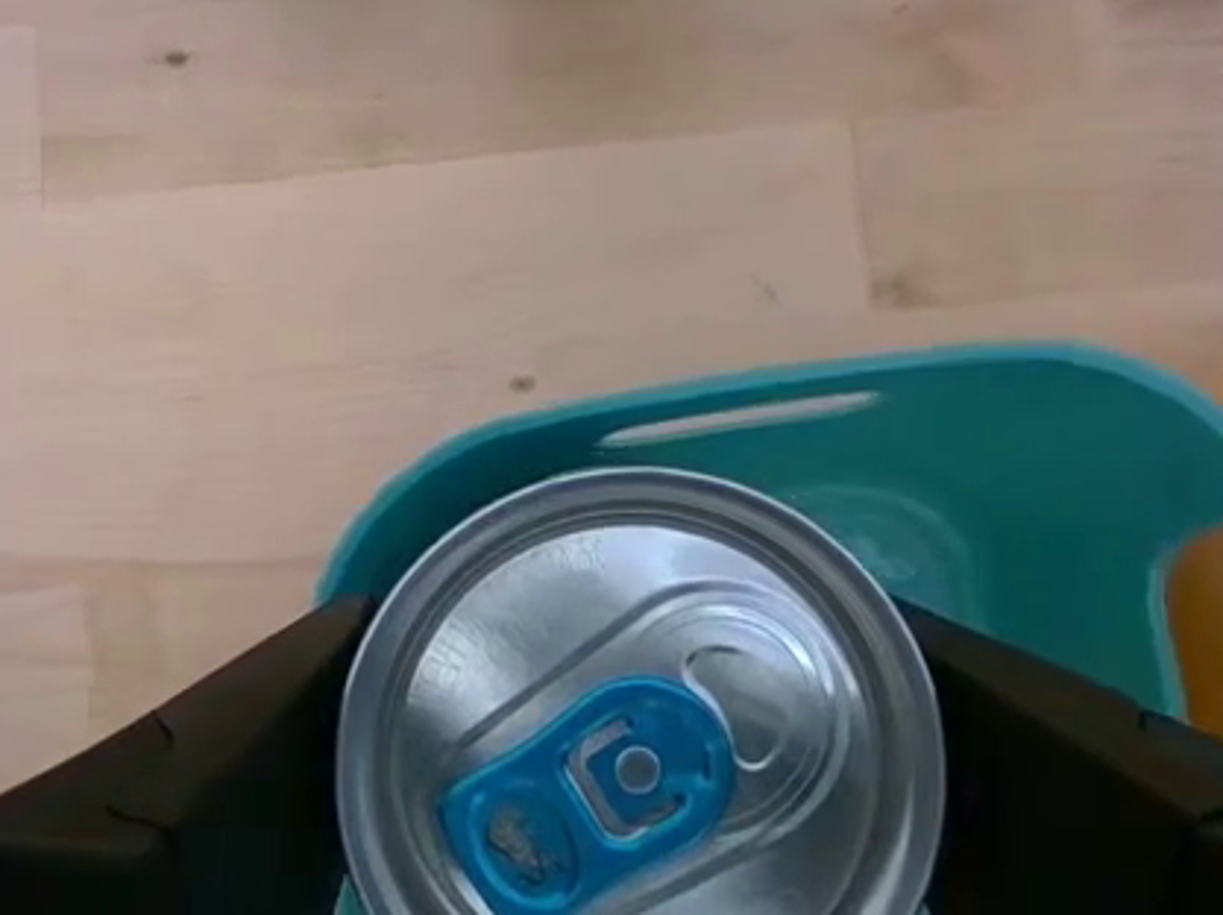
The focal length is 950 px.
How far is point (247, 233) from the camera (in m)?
0.233
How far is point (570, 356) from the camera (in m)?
0.227
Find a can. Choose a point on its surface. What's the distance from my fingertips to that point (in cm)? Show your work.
Where the fingertips would meet: pixel (606, 637), depth ≈ 11.0 cm
Can: pixel (643, 766), depth ≈ 8.2 cm
Forward = object depth − fingertip depth = 8.2 − 11.0 = -2.8 cm
Right of the fingertips ≈ 0.1 cm
Down from the fingertips ≈ 0.6 cm
Straight-line distance = √(forward² + right² + down²) = √((-2.8)² + 0.1² + 0.6²) = 2.9 cm
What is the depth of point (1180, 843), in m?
0.057
